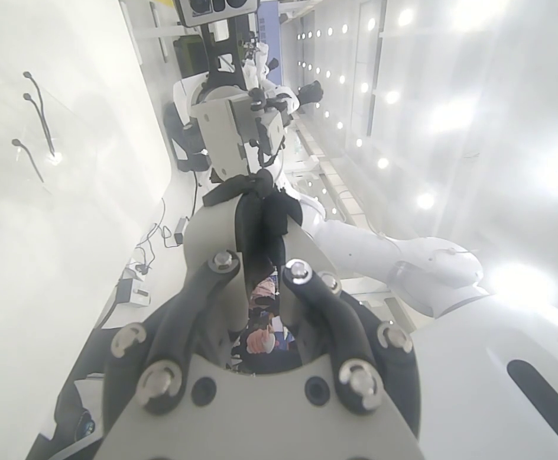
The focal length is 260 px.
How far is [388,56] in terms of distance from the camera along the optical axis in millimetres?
4714

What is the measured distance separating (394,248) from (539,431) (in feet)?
0.94

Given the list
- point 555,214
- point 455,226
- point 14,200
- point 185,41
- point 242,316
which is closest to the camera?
point 242,316

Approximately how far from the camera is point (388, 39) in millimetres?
4627

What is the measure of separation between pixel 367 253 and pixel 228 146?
38.0cm

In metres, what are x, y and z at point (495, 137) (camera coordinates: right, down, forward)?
(2.840, -1.245, 3.489)

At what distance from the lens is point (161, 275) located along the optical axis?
200.3 centimetres

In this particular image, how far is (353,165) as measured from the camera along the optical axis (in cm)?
623.9

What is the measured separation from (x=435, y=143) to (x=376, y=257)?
4.69m

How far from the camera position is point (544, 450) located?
0.27 m

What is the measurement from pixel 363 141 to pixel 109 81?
6132 mm

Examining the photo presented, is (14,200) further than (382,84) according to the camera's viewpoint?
No

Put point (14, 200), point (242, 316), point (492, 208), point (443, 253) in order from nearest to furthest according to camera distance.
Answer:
point (242, 316) < point (14, 200) < point (443, 253) < point (492, 208)

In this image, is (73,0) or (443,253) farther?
(443,253)

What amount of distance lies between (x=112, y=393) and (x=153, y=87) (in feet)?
8.49

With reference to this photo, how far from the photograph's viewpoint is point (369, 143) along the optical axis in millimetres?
5682

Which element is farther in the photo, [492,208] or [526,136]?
[492,208]

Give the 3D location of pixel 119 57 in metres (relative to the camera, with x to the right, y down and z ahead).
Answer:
(-0.291, -0.314, 0.434)

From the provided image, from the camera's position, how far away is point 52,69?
28.8cm

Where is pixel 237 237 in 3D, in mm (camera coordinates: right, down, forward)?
(-17, 2, 108)

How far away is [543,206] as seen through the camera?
3249mm

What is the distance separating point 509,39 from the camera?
3.08 metres

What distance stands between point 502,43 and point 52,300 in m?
4.79
